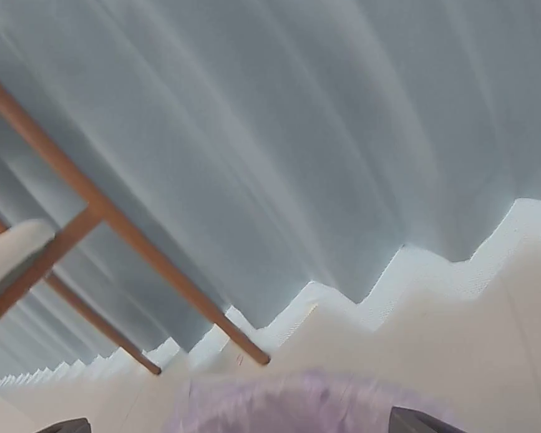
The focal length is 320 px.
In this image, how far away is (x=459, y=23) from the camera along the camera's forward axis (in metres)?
0.350

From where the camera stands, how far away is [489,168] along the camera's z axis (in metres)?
0.405

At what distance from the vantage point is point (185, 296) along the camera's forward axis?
18.65 inches

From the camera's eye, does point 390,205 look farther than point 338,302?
No

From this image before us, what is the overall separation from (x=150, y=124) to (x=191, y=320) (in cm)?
41.2

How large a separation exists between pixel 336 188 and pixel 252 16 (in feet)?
0.834

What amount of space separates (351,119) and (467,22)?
0.650 ft

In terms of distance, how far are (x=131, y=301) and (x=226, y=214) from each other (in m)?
0.285

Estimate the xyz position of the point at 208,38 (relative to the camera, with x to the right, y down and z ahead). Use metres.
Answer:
(-0.070, -0.214, 0.362)

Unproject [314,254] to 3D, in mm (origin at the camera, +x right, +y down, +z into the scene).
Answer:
(67, 57, 493)

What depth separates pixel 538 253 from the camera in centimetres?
38.9

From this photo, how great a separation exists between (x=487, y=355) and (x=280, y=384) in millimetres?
307

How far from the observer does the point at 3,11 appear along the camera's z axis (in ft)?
1.211

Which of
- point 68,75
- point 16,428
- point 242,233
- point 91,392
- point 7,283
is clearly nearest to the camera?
point 7,283

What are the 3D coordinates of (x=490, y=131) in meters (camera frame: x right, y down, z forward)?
(0.301, -0.124, 0.398)

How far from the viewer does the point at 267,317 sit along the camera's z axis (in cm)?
59.3

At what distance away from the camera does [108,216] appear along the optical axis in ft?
1.351

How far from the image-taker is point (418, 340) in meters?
0.405

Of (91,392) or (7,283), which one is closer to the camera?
(7,283)

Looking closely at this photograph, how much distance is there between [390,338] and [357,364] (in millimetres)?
62

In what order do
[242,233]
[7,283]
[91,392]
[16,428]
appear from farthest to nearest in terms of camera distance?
[16,428], [91,392], [242,233], [7,283]

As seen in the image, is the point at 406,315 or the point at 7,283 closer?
the point at 7,283

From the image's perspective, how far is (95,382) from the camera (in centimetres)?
86.6
